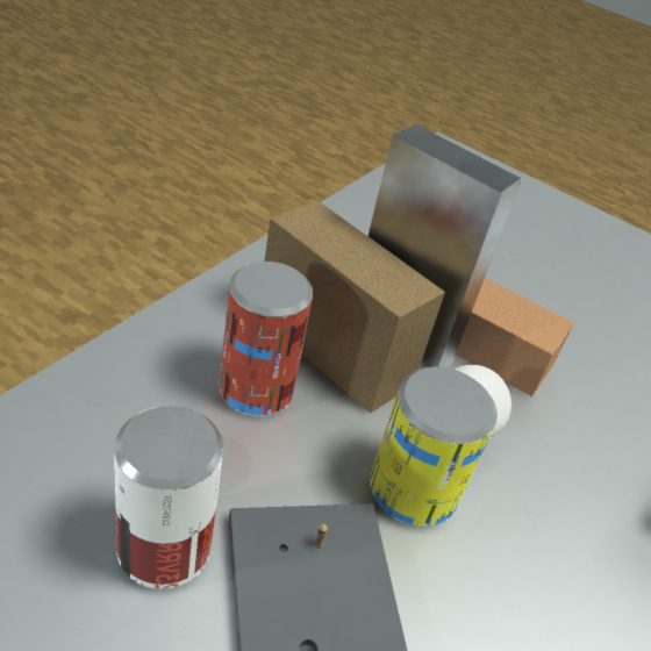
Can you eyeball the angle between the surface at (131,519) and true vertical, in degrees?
0
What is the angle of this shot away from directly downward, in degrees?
49
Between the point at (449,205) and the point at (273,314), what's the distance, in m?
0.169
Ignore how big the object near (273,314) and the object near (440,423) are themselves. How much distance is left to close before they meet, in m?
0.093
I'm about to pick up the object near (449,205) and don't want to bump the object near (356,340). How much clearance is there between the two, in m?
0.005
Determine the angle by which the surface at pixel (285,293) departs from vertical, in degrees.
90
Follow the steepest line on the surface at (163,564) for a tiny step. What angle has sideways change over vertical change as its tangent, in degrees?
0
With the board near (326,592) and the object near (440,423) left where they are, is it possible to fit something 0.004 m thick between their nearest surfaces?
yes
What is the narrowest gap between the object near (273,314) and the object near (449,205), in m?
0.096
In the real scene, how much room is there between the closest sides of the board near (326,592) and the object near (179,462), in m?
0.015
